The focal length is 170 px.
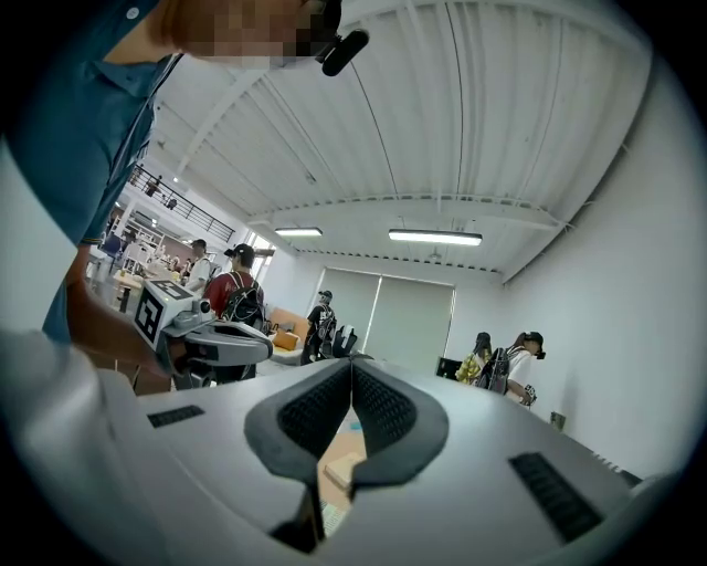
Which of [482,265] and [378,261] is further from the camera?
[378,261]

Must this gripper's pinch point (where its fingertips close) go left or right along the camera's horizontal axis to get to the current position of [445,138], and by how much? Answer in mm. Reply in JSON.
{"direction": "right", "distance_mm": 736}

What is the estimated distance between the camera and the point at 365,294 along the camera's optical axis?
3819 millimetres

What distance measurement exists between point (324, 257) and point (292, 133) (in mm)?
3224

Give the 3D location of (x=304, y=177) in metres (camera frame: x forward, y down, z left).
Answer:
(1.901, -1.346, 0.664)

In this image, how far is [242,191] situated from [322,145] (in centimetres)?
195.3

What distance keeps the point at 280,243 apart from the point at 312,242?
3.129 feet

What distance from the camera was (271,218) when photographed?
2918 millimetres

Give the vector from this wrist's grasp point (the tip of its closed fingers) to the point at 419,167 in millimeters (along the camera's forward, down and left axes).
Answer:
(1278, -1166, -621)

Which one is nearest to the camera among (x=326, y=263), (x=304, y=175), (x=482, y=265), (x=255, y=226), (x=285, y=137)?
(x=285, y=137)

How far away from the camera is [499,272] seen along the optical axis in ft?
8.787

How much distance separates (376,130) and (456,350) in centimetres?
352.8

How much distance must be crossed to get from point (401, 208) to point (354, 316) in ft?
8.560

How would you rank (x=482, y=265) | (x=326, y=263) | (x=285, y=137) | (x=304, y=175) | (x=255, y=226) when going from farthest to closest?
(x=326, y=263) → (x=255, y=226) → (x=482, y=265) → (x=304, y=175) → (x=285, y=137)

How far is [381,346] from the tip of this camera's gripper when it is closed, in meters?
3.583

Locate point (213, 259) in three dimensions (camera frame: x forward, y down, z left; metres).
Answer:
(7.031, -1.166, 7.292)

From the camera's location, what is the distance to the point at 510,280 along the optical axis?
2435 millimetres

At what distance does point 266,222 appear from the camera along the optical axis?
9.869ft

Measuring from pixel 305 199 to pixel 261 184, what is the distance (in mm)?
751

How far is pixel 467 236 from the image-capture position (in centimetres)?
162.9

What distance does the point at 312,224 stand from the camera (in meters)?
3.123

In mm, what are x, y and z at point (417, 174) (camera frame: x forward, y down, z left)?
(1468, -1092, -617)

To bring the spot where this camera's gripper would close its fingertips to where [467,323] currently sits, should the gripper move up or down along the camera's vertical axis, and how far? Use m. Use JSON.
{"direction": "down", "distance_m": 0.738}

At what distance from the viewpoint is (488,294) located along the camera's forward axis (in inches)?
107.49

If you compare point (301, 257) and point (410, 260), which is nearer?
point (410, 260)

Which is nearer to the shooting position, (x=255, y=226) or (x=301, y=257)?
(x=255, y=226)

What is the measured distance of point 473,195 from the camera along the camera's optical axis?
1435 mm
